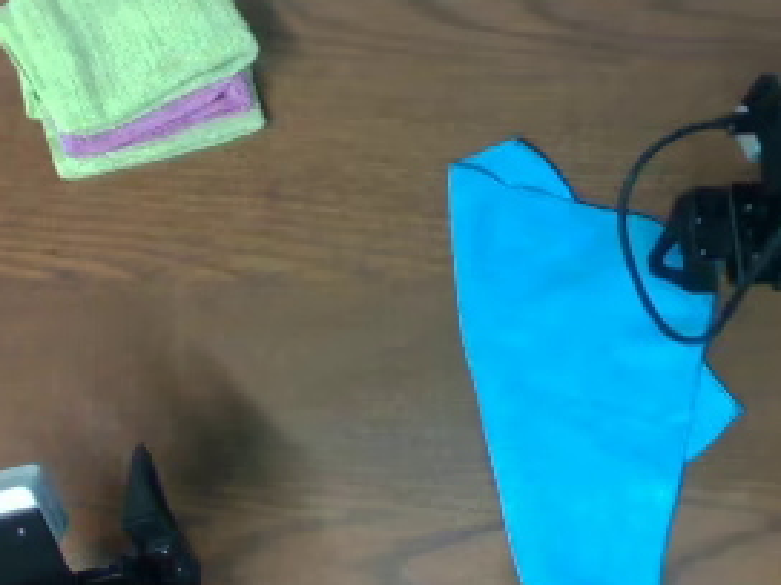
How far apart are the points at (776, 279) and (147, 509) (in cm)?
40.3
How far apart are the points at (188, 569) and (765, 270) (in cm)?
39.0
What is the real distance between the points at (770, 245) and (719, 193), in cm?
4.8
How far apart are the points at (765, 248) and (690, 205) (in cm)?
5.4
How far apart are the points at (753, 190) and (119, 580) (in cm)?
44.3
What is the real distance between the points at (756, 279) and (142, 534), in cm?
39.5
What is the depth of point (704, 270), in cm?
82.9
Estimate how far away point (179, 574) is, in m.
0.73
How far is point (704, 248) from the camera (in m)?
0.82
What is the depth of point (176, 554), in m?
0.71
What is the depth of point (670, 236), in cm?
86.9
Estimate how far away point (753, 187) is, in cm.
82.2
